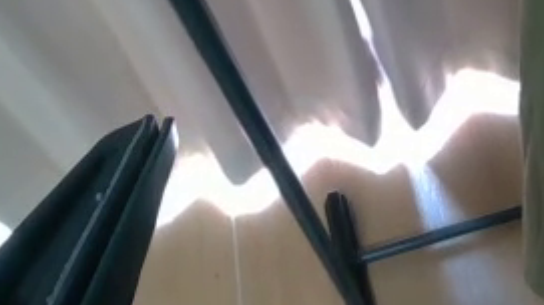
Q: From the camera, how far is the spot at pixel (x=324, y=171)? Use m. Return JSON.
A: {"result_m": 1.017}
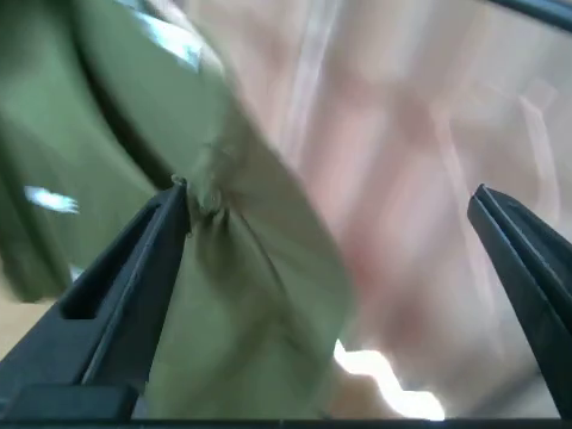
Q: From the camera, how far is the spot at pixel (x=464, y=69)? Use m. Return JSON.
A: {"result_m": 0.593}
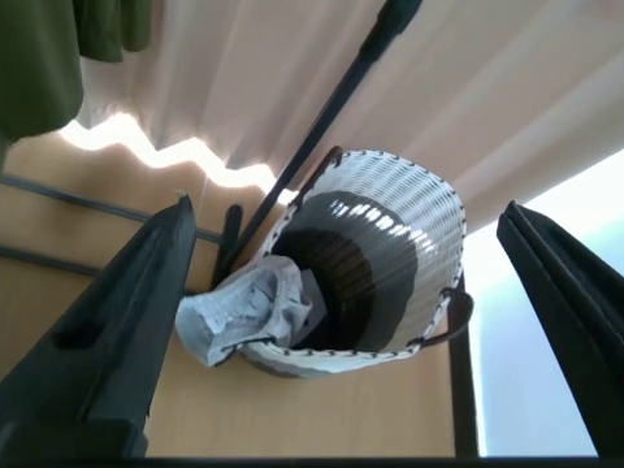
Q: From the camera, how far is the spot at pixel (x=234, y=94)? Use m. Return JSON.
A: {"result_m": 0.874}
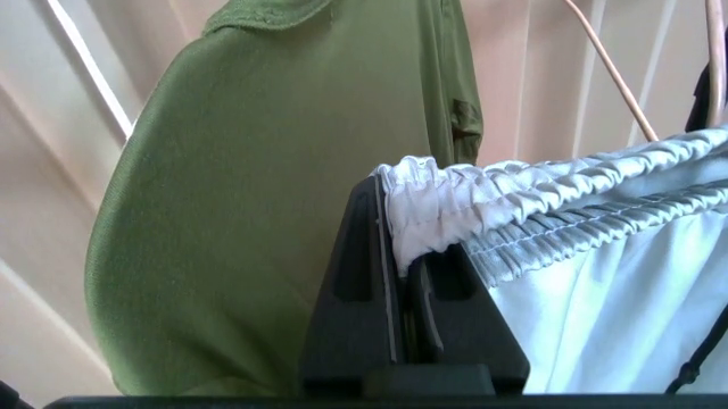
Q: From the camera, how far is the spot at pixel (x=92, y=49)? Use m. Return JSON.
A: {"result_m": 0.439}
